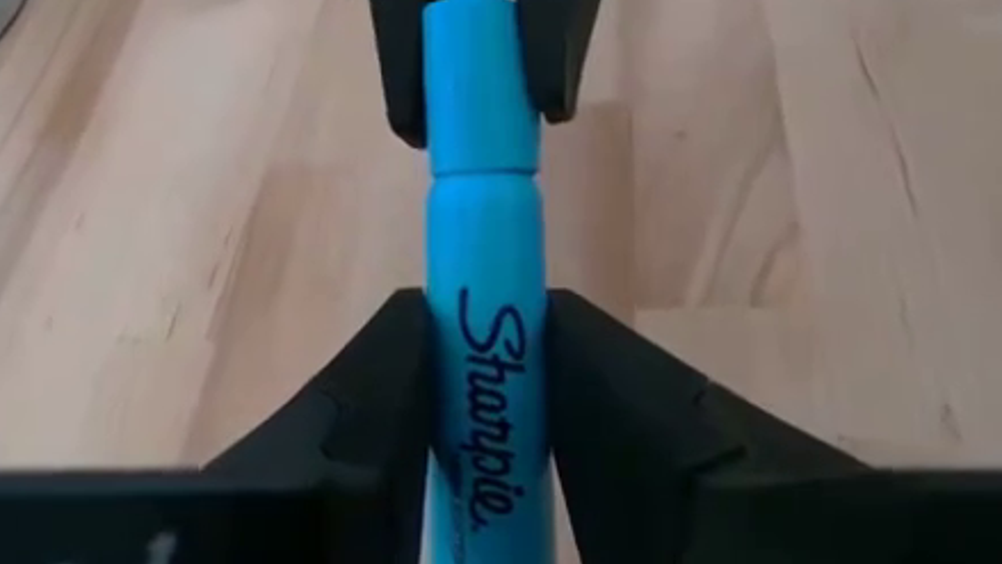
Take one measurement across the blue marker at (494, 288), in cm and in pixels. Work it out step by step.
Real span ≈ 1.5 cm
Edge pixels: (428, 290), (544, 287)
Span in the image = √((544 − 428)² + (290 − 287)²) = 116 px
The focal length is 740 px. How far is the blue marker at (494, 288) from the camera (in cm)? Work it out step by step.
Distance = focal length × real span / span in the image = 740 × 1.5 / 116 = 9.6 cm
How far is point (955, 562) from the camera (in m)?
0.035
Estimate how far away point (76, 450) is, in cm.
24.7
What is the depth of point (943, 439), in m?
0.171
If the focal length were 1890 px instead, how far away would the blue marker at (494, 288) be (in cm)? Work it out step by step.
Distance = focal length × real span / span in the image = 1890 × 1.5 / 116 = 24.4 cm
